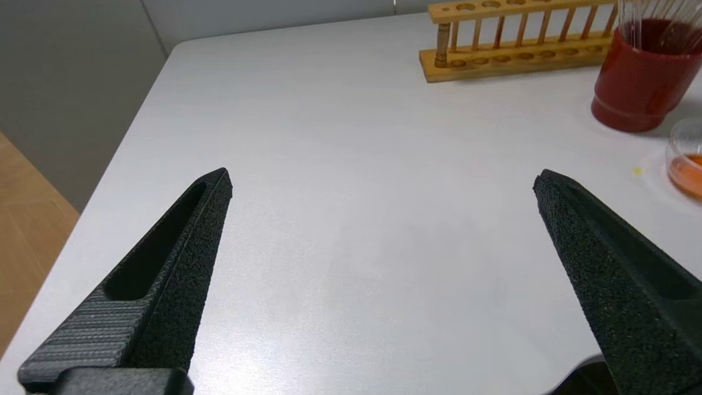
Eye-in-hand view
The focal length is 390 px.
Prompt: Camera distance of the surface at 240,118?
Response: 49.5 centimetres

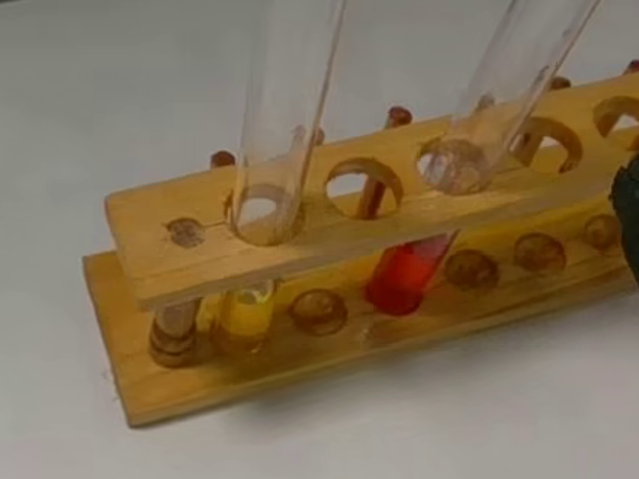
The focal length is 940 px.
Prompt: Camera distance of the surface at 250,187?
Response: 24.4 centimetres

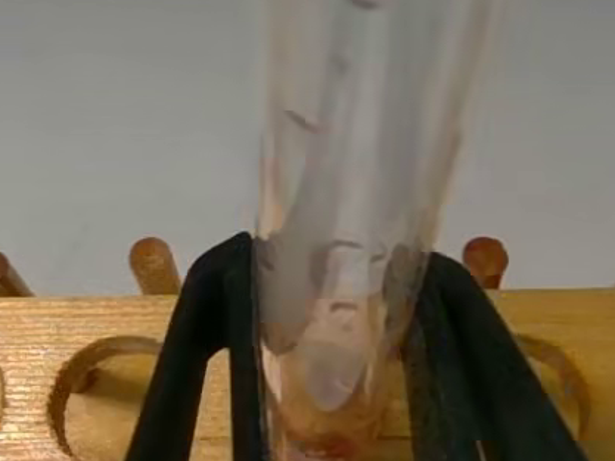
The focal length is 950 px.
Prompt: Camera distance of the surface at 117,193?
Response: 27.5 centimetres

